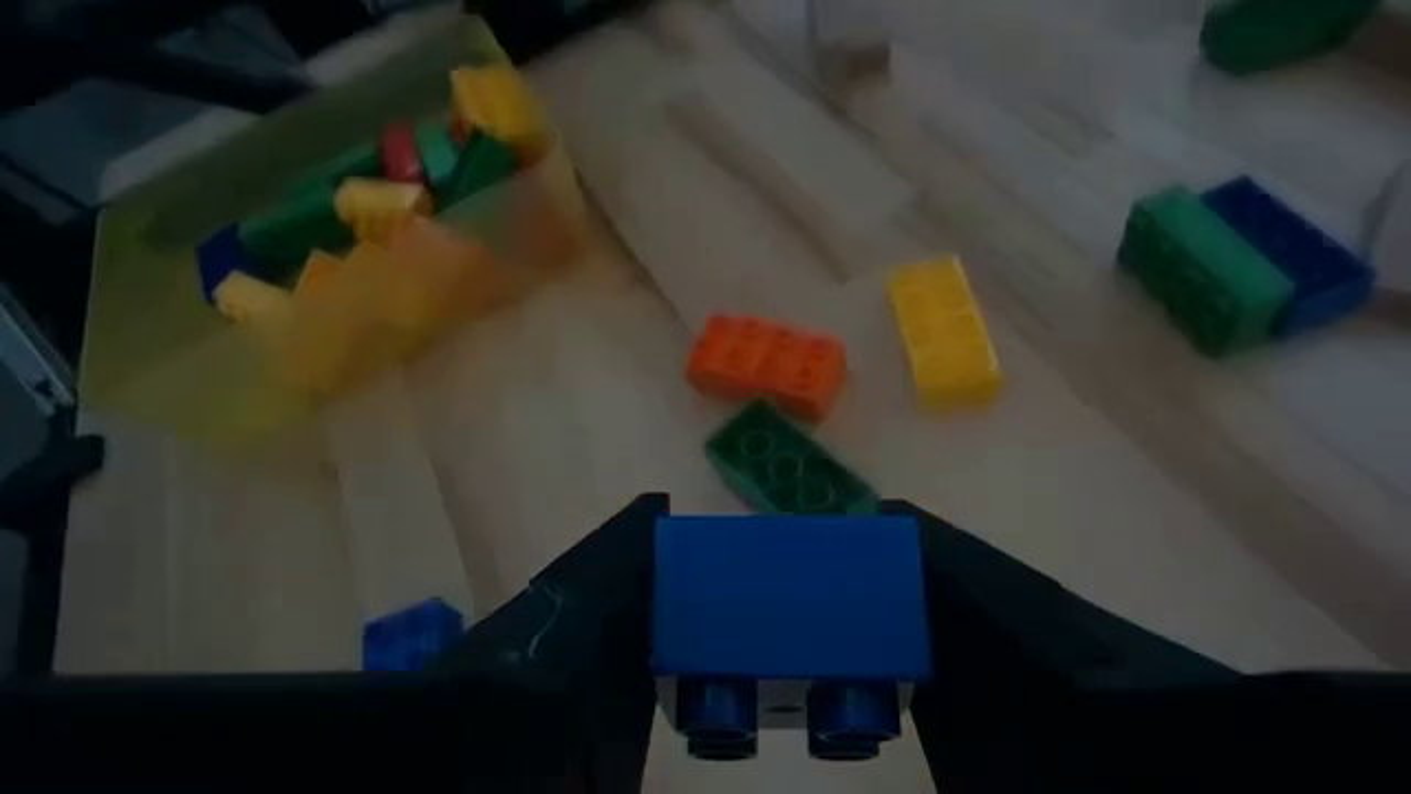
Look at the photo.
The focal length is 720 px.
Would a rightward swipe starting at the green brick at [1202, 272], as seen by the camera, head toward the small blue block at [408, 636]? no
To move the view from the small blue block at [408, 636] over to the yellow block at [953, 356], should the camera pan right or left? right
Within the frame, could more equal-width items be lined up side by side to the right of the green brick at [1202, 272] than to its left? no
